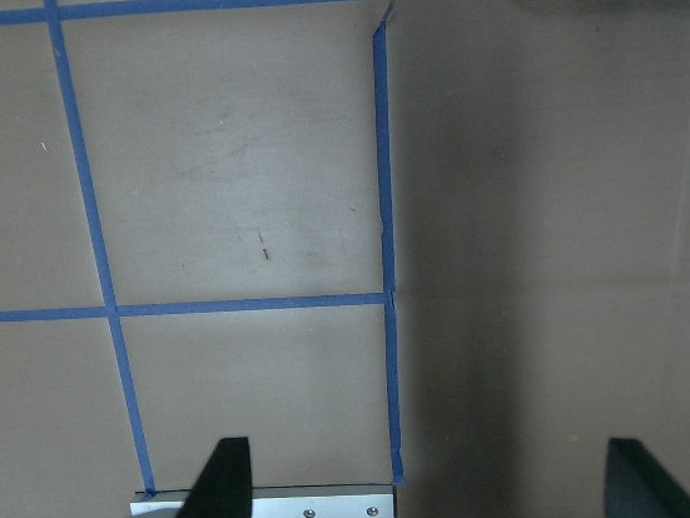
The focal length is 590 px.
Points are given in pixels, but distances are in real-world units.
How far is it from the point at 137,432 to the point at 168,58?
1.117ft

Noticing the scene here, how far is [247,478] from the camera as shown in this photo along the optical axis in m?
0.140

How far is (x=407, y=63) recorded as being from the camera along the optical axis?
44.1 centimetres

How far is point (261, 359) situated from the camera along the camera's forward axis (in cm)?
52.9

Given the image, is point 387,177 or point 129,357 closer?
point 387,177

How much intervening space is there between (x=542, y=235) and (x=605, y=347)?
0.396 ft

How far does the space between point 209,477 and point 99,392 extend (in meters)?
0.479

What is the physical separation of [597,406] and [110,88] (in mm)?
493

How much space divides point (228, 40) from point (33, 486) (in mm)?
469

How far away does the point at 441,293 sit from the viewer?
498 mm

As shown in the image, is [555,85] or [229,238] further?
[229,238]

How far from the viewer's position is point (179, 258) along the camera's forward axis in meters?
0.502

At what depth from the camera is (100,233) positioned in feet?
1.635

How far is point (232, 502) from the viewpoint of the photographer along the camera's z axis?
0.408 feet

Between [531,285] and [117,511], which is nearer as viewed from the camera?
[531,285]

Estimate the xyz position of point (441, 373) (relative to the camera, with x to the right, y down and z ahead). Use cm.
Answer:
(8.7, 10.3, 52.2)

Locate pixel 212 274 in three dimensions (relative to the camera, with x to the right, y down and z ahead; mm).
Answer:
(-113, 13, 505)

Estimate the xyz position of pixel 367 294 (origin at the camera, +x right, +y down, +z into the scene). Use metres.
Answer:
(0.019, 0.031, 0.502)

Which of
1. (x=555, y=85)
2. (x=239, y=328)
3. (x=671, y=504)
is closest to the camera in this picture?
(x=671, y=504)

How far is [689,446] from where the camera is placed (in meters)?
0.531

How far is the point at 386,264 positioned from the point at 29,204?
0.977 feet

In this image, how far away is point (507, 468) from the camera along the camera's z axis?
0.550 m

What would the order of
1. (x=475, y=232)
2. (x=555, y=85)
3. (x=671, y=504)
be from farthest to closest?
(x=475, y=232), (x=555, y=85), (x=671, y=504)
